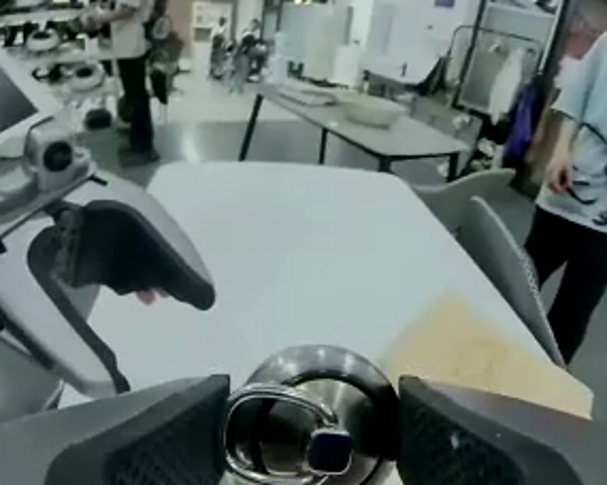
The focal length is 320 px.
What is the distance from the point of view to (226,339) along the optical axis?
349 mm

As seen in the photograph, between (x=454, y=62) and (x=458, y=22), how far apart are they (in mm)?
437

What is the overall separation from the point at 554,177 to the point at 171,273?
114.8 cm

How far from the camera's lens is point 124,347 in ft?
1.039

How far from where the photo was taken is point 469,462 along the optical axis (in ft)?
0.230

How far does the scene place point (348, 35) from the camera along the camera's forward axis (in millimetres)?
3753

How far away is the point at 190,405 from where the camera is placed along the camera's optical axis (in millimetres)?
88

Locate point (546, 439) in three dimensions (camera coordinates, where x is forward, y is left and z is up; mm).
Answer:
(58, -56, -47)

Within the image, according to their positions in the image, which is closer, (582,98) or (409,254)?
(409,254)

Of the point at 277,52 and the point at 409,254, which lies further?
the point at 277,52

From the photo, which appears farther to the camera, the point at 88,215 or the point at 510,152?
the point at 510,152

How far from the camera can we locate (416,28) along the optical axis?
10.321 ft

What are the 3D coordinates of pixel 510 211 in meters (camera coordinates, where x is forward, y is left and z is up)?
(2.630, -1.892, 0.267)

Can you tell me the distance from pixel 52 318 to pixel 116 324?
0.830 ft

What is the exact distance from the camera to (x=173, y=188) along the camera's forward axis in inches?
23.16

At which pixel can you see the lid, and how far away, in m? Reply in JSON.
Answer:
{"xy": [303, 439], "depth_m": 0.100}

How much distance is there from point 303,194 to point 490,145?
3.044 m

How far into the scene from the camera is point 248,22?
4557 mm
